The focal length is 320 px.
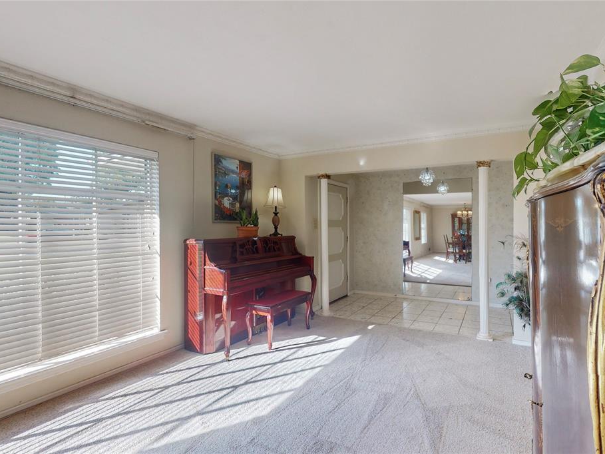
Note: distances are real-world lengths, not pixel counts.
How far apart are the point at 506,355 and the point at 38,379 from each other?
404cm

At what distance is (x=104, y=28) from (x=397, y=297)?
5437mm

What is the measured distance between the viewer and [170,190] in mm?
3209

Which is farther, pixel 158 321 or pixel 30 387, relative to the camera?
pixel 158 321

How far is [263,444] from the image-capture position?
1.86m

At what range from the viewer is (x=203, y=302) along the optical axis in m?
3.18

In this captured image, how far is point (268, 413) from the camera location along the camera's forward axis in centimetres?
217

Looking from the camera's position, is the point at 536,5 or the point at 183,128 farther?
the point at 183,128

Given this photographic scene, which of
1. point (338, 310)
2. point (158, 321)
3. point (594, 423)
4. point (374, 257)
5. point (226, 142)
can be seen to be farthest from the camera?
point (374, 257)

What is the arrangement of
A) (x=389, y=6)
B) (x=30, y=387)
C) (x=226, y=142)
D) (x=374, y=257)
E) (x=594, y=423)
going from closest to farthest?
(x=594, y=423) < (x=389, y=6) < (x=30, y=387) < (x=226, y=142) < (x=374, y=257)

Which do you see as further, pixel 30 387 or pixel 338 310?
pixel 338 310

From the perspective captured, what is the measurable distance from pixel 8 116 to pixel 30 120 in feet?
0.41

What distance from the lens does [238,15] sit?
1.62 metres

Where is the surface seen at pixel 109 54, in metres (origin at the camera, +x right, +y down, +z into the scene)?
(-1.23, -1.09, 1.96)

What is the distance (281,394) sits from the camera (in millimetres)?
2414

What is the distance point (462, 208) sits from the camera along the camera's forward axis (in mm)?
5717

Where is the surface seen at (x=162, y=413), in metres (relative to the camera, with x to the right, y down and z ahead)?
(-0.98, 1.29, 2.16)

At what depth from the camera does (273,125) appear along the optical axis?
134 inches

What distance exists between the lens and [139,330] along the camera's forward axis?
2.95 metres

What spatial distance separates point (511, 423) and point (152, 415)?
93.8 inches

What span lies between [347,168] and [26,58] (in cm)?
340

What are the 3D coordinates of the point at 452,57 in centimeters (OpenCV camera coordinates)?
(96, -109, 207)

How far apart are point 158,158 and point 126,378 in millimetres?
2034
